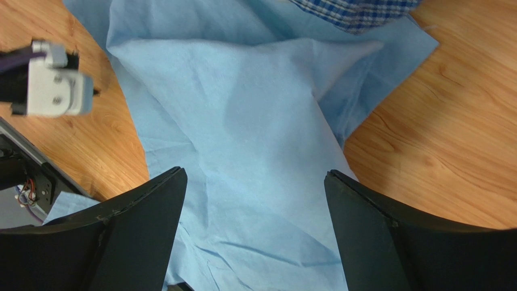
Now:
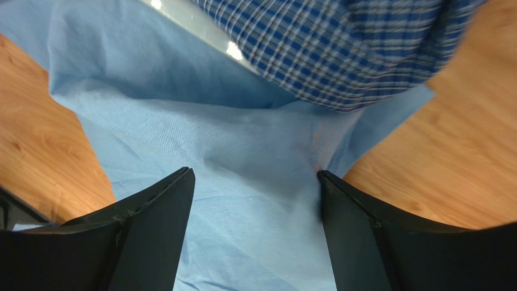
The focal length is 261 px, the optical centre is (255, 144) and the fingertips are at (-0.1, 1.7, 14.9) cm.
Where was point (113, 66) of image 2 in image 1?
[157, 28]
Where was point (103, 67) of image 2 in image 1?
[149, 29]
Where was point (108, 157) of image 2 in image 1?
[145, 126]
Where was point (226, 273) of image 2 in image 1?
[242, 232]
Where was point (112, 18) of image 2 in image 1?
out of view
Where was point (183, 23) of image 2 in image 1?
out of view
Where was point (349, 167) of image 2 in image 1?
[360, 122]
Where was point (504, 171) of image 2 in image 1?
[515, 118]
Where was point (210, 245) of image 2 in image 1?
[229, 207]
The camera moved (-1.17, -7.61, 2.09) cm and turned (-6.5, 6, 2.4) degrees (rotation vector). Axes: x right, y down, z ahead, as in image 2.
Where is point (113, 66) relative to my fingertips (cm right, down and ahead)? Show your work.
In image 1: (157, 28)
Lens distortion: small
Corrected for the turn = (157, 28) rotated by (6.5, -6, -2.4) degrees = (111, -11)
Parallax in y = -11 - 66 = -77 px
Pixels from centre = -11 - 144 = -155 px
Depth = (focal length × move down - pixels from centre × move ahead) / parallax = (261 × (-7.61) - (-155) × 2.09) / (-77) = (-1986.21 - (-323.95)) / (-77) = -1662.26 / (-77) = 21.6 cm
Right of the camera = (x - centre x) × depth / focal length = (113 - 255) × 21.6 / 261 = -11.8 cm
Down from the camera = (y - centre y) × depth / focal length = (66 - 144) × 21.6 / 261 = -6.5 cm
From the fingertips = (right, down, depth) - fingertips = (-11.8, -6.5, 21.6) - (-0.1, 1.7, 14.9) = (-11.7, -8.2, 6.7) cm
If I closed now, would that point be between the fingertips? no
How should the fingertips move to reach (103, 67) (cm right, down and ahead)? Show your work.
In image 1: (149, 29)
Lens distortion: small
Corrected for the turn = (149, 29) rotated by (6.5, -6, -2.4) degrees = (102, -10)
Parallax in y = -10 - 67 = -77 px
Pixels from centre = -10 - 144 = -154 px
Depth = (focal length × move down - pixels from centre × move ahead) / parallax = (261 × (-7.61) - (-154) × 2.09) / (-77) = (-1986.21 - (-321.86)) / (-77) = -1664.35 / (-77) = 21.6 cm
Right of the camera ≈ -12.7 cm
Down from the camera ≈ -6.5 cm
From the fingertips = (right, down, depth) - fingertips = (-12.7, -6.5, 21.6) - (-0.1, 1.7, 14.9) = (-12.6, -8.2, 6.7) cm
If I closed now, would that point be between the fingertips? no
